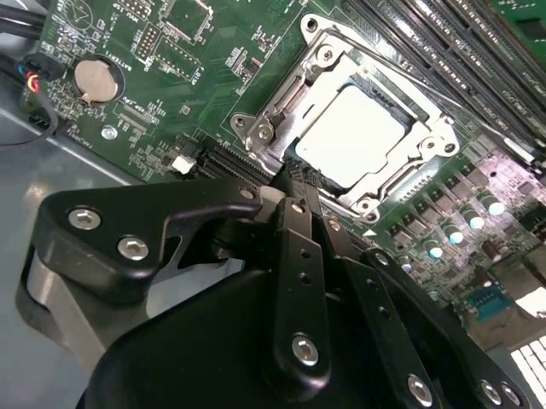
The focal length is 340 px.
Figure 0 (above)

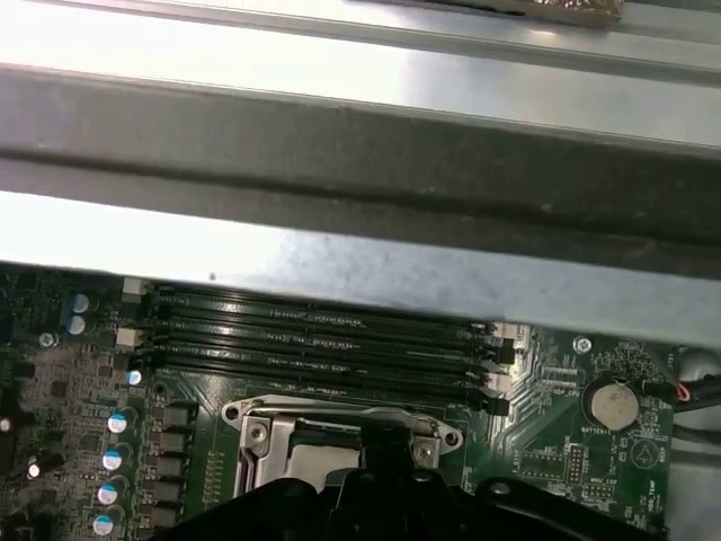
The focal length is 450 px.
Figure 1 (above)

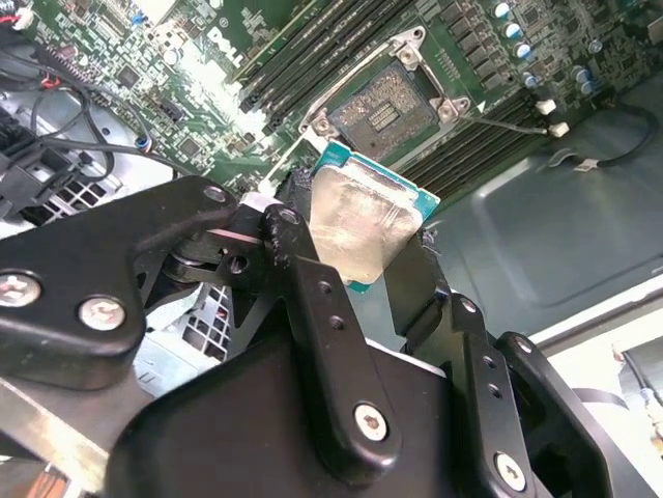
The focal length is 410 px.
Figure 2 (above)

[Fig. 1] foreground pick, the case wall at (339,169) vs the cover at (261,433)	case wall
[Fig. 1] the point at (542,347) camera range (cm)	19.2
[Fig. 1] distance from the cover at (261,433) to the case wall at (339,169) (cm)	16.3
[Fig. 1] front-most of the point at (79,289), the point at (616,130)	point at (79,289)
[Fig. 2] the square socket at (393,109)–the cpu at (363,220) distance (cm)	15.9
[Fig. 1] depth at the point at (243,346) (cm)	18.9
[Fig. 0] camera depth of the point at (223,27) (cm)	14.9
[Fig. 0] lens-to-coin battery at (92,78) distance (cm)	15.7
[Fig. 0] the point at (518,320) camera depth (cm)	21.0
